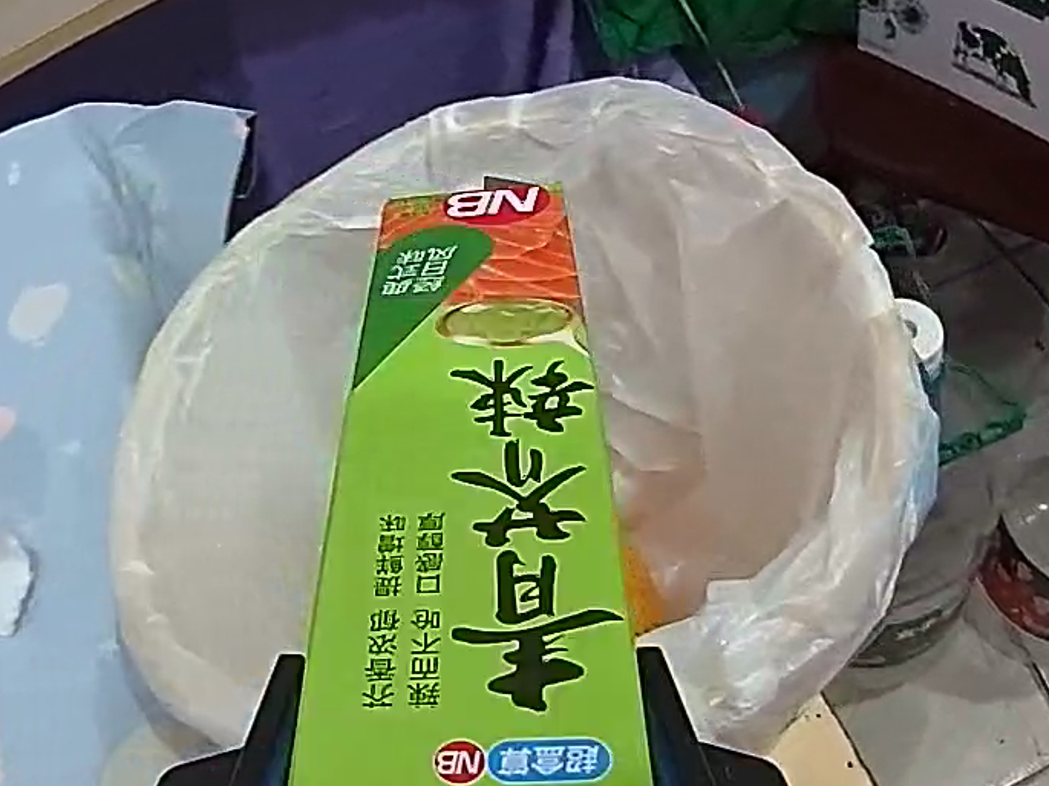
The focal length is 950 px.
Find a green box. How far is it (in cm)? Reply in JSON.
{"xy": [469, 785], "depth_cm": 9.3}
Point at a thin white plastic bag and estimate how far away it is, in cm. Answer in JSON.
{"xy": [767, 411], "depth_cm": 34.6}
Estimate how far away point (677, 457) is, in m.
0.434
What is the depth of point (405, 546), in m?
0.119
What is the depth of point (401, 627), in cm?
10.9
